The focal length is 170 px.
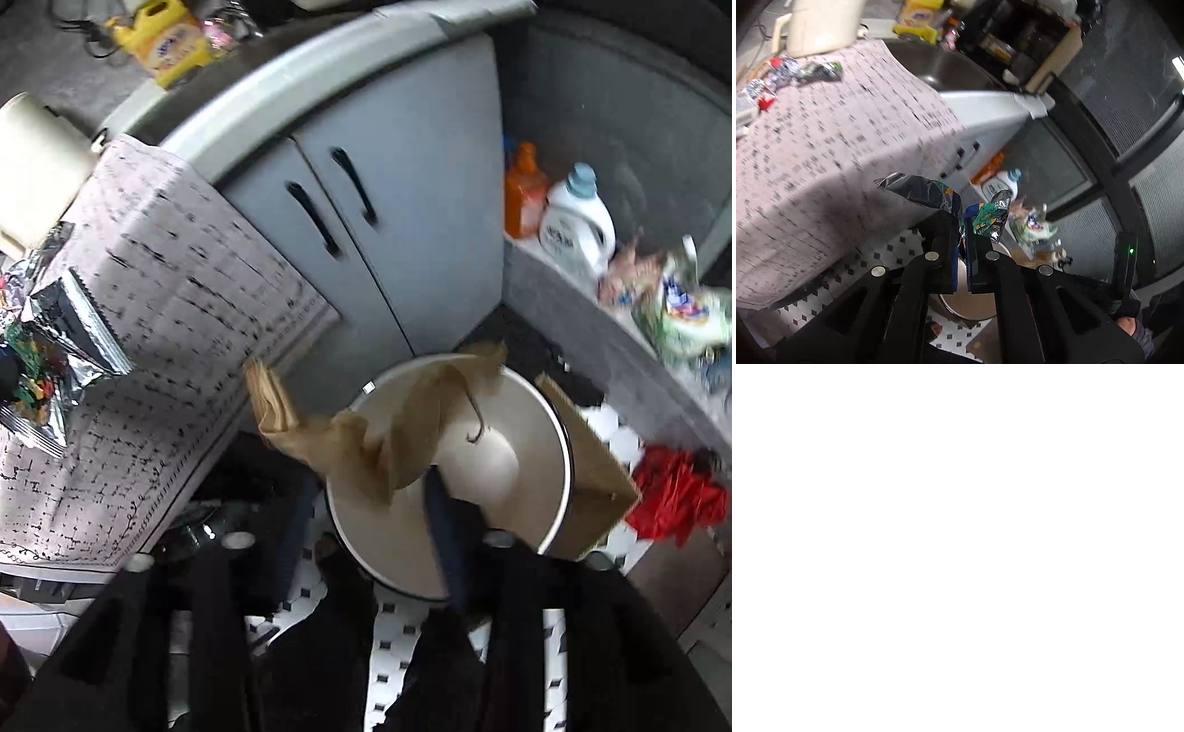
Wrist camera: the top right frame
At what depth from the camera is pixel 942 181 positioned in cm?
53.2

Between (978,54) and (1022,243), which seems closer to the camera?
(978,54)

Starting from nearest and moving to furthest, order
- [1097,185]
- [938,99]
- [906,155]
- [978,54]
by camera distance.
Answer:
[906,155] < [938,99] < [978,54] < [1097,185]

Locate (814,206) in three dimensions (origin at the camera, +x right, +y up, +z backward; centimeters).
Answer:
(-16.9, -3.1, -14.4)

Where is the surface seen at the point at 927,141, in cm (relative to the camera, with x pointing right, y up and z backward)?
(-4.4, 5.2, -23.0)

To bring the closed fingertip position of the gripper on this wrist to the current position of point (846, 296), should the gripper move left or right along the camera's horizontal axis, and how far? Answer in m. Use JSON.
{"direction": "left", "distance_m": 0.045}

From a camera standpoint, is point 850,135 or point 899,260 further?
point 899,260

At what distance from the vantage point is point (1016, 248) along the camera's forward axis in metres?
0.918

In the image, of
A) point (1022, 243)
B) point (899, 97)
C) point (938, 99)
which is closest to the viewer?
point (899, 97)

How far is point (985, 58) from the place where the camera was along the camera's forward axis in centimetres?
50.1

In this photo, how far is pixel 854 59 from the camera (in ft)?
0.824

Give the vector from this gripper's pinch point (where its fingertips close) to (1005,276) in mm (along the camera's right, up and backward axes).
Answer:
(20, -6, 69)

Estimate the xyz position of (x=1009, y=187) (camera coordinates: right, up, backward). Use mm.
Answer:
(250, -41, -834)

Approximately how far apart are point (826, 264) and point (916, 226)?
0.807 metres

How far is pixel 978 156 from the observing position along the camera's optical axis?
1.881 feet

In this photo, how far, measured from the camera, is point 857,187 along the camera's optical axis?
0.189m

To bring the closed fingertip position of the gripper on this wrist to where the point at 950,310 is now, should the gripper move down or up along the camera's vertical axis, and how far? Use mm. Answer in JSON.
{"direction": "down", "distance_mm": 266}

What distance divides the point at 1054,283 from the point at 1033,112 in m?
0.564

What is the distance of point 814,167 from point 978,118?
0.924ft

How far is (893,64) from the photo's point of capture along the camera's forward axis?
295mm

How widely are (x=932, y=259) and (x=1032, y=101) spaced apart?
64.4cm

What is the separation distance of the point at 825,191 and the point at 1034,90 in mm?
599

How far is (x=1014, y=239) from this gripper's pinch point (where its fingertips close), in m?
0.899

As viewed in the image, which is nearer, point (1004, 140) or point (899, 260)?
point (1004, 140)

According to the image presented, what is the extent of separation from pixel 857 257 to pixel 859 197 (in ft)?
2.813

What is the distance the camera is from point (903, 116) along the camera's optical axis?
0.734 feet

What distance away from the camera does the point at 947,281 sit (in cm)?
6.7
